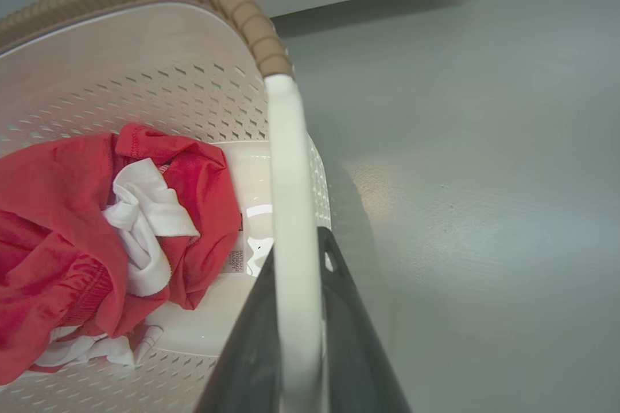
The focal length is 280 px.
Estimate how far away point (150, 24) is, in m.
0.125
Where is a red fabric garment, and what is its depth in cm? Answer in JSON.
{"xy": [42, 261], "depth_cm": 16.0}
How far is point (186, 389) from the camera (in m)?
0.213
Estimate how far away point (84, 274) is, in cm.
16.5
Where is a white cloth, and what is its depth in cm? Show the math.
Pixel: (147, 215)
Endpoints: (133, 163), (168, 280)
Apparent span = sqrt((168 - 133)^2 + (280 - 163)^2) = 122 px
Actual span: about 8.3 cm
Distance = focal length * actual span / apparent span = 280 * 8.3 / 122 = 19.0 cm
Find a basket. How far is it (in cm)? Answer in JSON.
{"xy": [81, 66], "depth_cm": 15.4}
